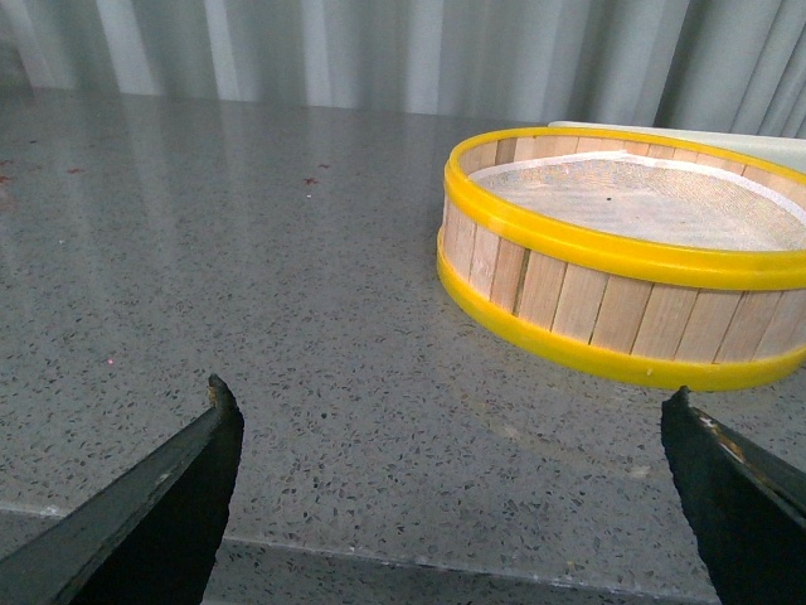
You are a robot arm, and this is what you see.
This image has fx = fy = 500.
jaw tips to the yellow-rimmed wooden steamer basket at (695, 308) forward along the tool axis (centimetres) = 10.0
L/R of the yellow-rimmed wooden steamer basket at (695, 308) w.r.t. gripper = right
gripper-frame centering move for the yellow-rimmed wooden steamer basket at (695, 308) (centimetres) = right by 11.2 and down by 3.3
